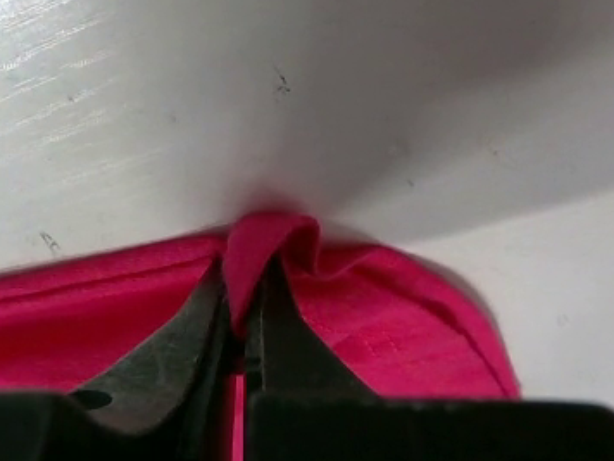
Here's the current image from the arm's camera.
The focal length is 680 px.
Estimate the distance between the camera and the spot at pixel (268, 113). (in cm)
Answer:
11.0
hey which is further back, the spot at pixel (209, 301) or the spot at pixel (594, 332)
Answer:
spot at pixel (594, 332)
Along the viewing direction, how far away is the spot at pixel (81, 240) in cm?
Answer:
13.6
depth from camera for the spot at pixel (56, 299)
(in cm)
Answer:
14.7
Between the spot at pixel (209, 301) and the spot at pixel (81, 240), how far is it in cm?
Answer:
3.8
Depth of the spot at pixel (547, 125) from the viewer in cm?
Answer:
12.2
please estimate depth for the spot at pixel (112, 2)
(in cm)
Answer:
8.9
